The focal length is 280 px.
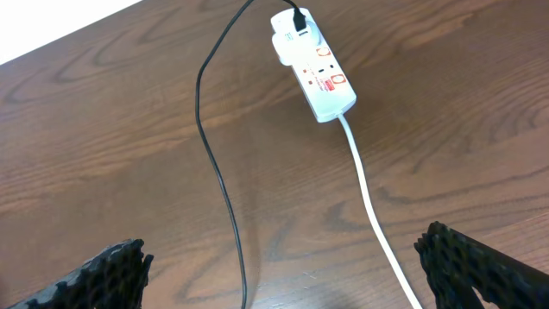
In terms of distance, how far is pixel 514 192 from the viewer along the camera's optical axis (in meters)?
0.35

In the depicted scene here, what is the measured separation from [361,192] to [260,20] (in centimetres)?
35.1

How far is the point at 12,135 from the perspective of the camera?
1.761ft

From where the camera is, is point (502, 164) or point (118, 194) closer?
point (502, 164)

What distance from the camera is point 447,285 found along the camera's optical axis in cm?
7.5

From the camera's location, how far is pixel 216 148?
0.45 metres

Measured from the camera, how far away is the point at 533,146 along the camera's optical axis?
35.8 cm

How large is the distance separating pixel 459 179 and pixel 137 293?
393mm

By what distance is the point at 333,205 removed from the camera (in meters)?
0.38

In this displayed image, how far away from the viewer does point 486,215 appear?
34.5cm

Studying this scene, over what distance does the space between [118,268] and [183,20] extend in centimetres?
56.1

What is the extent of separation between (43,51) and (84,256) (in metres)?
0.46

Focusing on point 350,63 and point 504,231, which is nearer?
point 504,231

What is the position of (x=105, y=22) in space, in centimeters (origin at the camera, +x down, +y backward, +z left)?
(-28.0, -58.3, 35.7)

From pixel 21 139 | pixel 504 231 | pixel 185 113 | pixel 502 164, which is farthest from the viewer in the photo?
pixel 21 139

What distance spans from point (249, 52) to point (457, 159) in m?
0.36

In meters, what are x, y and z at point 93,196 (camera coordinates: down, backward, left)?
(0.070, -0.462, 0.302)

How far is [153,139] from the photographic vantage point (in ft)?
1.55

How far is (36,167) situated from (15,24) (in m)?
0.30

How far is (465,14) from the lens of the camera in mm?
433

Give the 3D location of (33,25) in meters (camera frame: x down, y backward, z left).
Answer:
(-0.262, -0.559, 0.489)

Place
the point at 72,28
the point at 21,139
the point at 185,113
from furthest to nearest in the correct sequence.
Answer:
the point at 72,28 > the point at 21,139 > the point at 185,113
